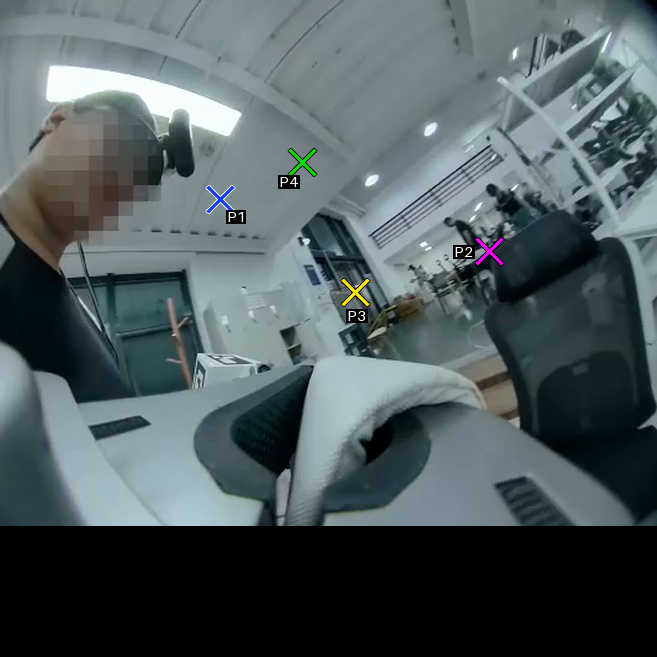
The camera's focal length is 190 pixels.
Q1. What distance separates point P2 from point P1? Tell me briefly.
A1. Close to 3.72 metres.

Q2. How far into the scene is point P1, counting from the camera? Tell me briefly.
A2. Point P1 sits about 1.91 metres away.

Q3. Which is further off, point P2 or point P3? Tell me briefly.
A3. Point P3 is farther.

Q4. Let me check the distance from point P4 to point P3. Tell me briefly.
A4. approx 2.74 metres

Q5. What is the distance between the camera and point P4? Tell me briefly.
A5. The depth is 2.05 metres.

